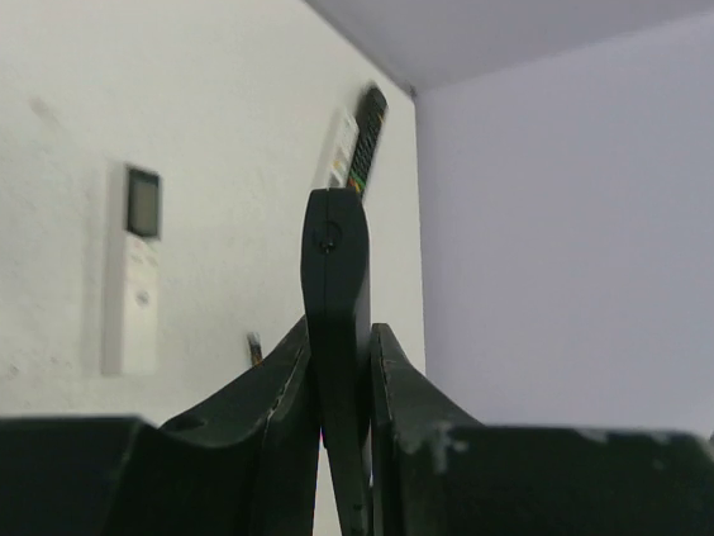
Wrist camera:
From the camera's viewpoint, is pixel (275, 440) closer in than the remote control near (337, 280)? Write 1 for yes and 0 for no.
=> 1
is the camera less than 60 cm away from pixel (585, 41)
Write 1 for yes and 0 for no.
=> 0
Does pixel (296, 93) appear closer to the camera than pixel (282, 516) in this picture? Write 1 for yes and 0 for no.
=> 0
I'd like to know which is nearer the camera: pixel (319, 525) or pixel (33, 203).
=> pixel (33, 203)
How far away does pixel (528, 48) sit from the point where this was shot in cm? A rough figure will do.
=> 79
